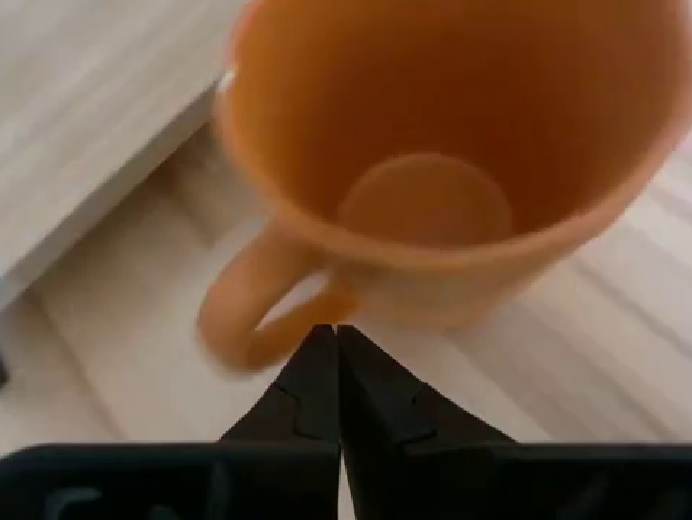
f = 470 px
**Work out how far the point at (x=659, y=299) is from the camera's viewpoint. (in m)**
0.170

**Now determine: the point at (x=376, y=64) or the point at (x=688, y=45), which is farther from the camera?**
point at (x=376, y=64)

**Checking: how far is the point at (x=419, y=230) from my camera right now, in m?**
0.177

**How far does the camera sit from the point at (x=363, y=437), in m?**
0.079

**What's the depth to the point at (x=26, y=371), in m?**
0.188

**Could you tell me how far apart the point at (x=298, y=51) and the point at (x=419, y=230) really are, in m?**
0.080

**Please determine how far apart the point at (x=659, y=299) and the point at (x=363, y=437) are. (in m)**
0.138

